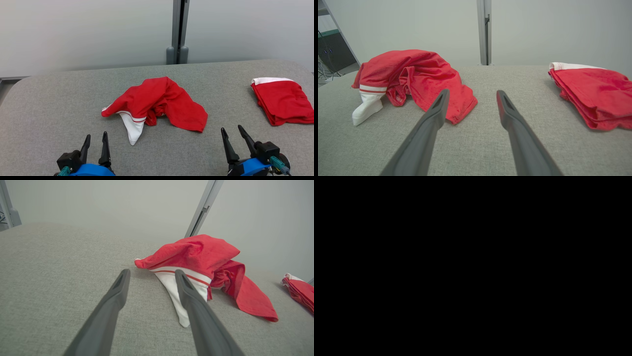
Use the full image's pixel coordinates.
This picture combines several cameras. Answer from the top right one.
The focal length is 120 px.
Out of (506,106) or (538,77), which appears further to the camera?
(538,77)

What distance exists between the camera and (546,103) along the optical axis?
0.743ft

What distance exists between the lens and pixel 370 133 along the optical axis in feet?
0.67

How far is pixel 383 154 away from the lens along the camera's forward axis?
17.3 cm

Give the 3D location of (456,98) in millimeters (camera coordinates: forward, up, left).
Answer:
(225, -21, 34)

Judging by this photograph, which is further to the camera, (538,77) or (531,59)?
(531,59)

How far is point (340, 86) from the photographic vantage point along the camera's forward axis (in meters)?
0.38

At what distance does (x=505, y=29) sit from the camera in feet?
1.94

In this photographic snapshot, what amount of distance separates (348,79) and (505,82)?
556mm

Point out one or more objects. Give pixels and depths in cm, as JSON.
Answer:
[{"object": "folded garment", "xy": [594, 92], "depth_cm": 19.6}]

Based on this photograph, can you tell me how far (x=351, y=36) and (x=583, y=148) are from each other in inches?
49.09

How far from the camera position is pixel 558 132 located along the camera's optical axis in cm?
17.7

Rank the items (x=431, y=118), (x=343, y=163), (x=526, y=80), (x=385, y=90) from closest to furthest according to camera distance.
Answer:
1. (x=431, y=118)
2. (x=343, y=163)
3. (x=385, y=90)
4. (x=526, y=80)

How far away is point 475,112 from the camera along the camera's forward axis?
8.68 inches

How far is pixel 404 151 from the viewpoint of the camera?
58mm

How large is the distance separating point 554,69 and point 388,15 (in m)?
0.86

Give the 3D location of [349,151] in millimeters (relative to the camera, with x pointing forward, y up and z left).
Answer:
(182, -106, 204)

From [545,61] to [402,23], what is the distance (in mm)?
821
